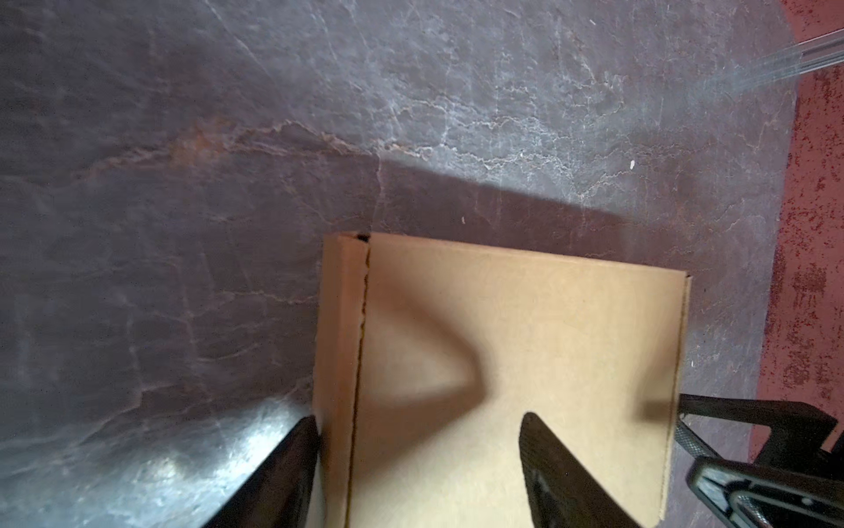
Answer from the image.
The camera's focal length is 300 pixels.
(1) Up-down offset from the TCP line to the cardboard seen at (464, 336), per the wrist camera? Use a full sentence.
Solution: In the eye-in-hand camera, the up/down gap between the gripper's aim and the cardboard seen at (464, 336) is 0.023 meters up.
(2) How far forward must the end effector still travel before its fingertips draw even with the cardboard seen at (464, 336)? Use a full sentence.
Solution: In the pointing direction, the distance still to close between the jaws and the cardboard seen at (464, 336) is 0.016 meters.
(3) L/R offset to the cardboard seen at (464, 336) from the tips? Use a full sentence.
Solution: Measured left/right from the fingertips, the cardboard seen at (464, 336) sits 0.016 meters right.
